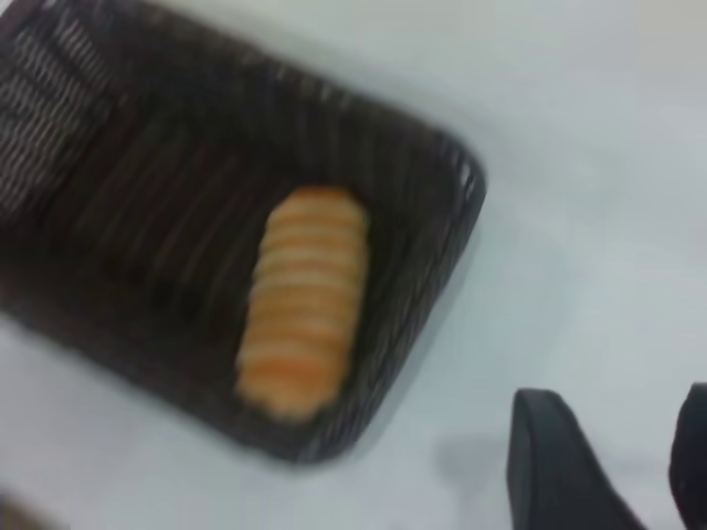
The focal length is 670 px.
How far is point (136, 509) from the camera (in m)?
0.414
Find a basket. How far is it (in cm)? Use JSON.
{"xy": [144, 177], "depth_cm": 46.1}
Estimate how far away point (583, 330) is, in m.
0.414
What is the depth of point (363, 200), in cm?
44.1
